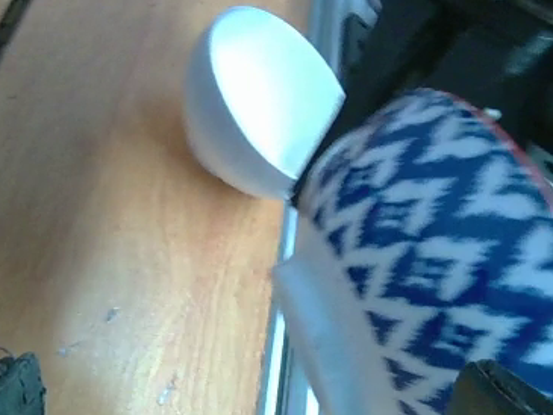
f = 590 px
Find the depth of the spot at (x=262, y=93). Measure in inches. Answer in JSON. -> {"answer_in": 15.5}
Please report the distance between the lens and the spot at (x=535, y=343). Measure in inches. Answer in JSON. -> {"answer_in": 4.8}
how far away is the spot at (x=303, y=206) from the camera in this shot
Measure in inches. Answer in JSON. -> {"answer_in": 6.8}
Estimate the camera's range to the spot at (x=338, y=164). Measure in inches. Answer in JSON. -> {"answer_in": 6.4}
